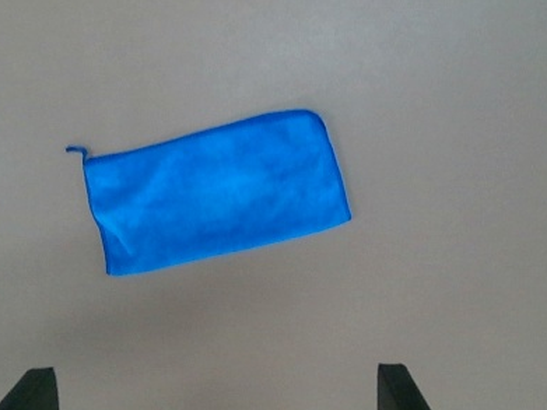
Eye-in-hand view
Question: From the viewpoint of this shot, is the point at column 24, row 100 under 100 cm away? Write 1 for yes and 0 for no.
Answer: 1

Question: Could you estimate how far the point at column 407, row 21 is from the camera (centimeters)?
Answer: 61.2 cm

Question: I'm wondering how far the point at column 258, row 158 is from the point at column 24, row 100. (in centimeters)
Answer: 28.3 cm

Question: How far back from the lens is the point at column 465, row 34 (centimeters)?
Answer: 61.5 cm

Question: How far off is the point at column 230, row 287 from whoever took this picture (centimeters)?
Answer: 65.7 cm

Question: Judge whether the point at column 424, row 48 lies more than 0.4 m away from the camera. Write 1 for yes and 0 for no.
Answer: 1

